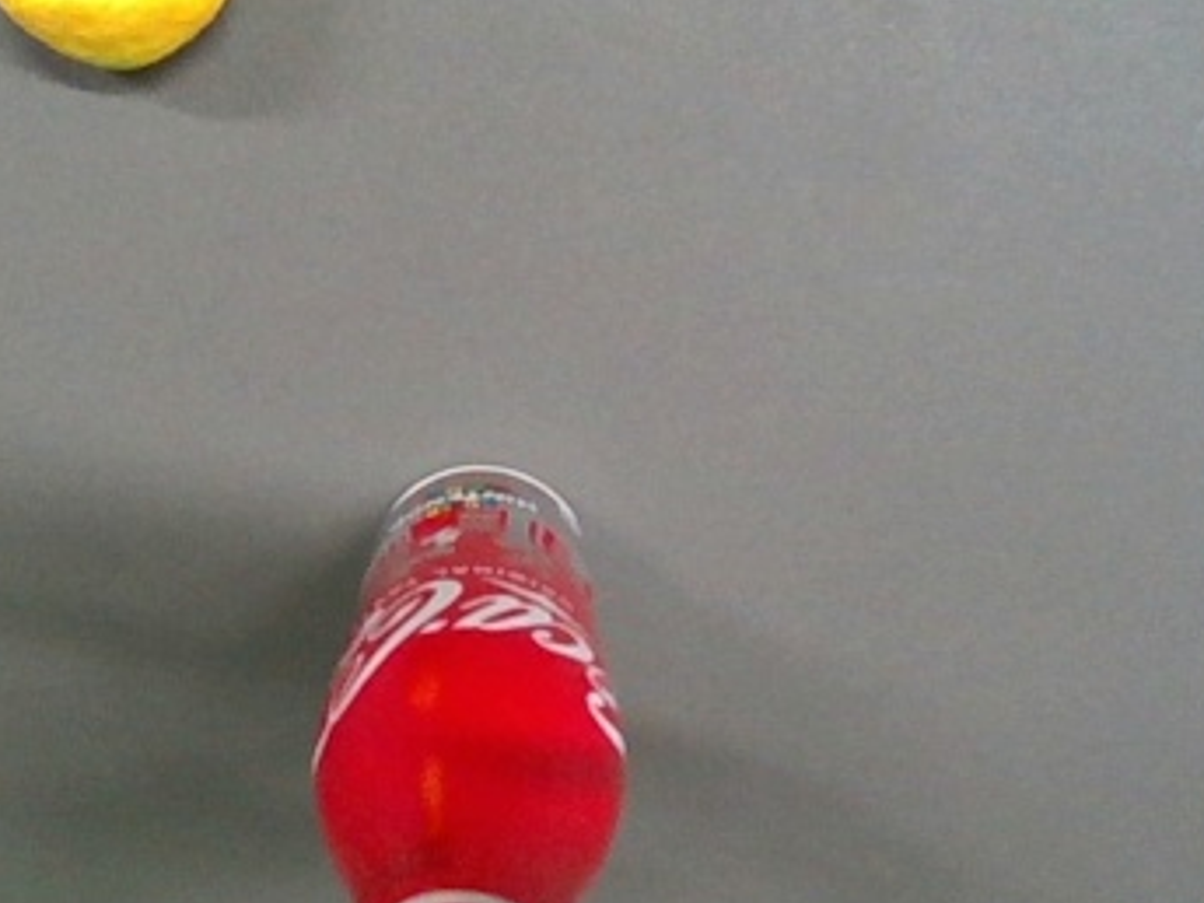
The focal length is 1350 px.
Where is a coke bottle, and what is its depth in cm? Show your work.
Pixel: (477, 757)
Endpoints: (323, 826), (617, 826)
Apparent span = 617 − 323 = 294 px
Actual span ≈ 4.2 cm
Distance = focal length × actual span / apparent span = 1350 × 4.2 / 294 = 19.3 cm
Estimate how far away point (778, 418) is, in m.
0.32
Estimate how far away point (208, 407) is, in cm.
31.3
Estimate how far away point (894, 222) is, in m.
0.30
